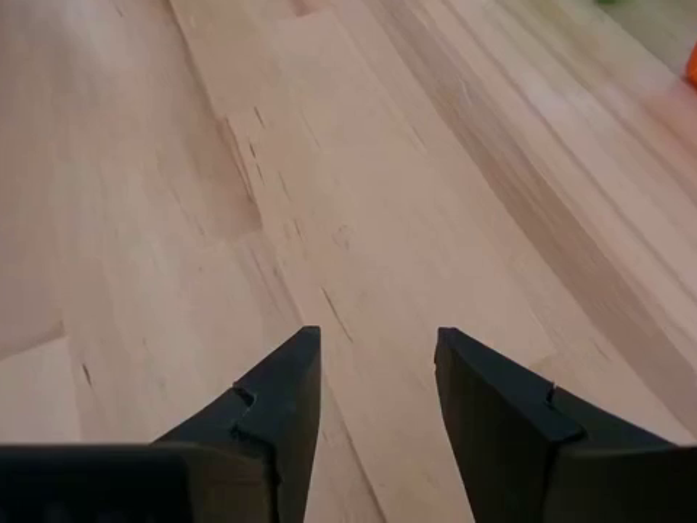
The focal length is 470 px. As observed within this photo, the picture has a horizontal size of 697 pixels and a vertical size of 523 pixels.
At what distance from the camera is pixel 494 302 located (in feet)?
0.674

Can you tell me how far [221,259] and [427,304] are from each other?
9.3 cm

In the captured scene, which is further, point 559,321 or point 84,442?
point 559,321

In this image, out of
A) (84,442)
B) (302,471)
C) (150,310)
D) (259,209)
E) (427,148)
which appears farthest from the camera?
(427,148)

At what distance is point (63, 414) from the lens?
176mm

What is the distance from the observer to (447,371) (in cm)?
9.7

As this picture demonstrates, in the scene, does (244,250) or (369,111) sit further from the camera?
(369,111)

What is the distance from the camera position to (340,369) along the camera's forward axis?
18.9cm

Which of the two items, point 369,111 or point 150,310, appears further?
point 369,111

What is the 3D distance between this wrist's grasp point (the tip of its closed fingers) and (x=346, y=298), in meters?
0.095

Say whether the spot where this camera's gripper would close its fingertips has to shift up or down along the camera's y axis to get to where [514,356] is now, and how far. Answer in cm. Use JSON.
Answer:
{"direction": "down", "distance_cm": 2.0}

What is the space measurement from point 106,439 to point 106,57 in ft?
0.706

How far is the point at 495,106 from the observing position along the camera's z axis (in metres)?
0.262

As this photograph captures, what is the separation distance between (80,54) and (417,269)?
0.763 ft

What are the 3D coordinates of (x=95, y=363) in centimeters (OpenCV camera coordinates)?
(-10.2, 4.1, 18.6)

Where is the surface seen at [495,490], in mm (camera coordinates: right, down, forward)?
(24, 37, 77)

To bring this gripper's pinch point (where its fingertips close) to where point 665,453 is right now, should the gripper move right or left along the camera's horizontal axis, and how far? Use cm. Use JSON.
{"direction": "right", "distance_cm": 2.1}

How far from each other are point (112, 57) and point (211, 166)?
0.105 m

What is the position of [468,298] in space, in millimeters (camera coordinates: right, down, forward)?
(52, 16, 206)

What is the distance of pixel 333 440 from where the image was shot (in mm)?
176

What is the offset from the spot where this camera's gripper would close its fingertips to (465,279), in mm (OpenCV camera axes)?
(43, -11, 101)

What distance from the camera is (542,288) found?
0.209 meters

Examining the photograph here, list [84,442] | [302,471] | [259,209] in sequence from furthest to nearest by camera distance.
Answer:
1. [259,209]
2. [84,442]
3. [302,471]

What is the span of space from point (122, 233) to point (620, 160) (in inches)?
9.85

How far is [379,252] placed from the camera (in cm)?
21.5

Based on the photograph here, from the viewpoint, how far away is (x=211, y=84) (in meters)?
0.263

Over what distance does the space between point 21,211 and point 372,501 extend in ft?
0.667
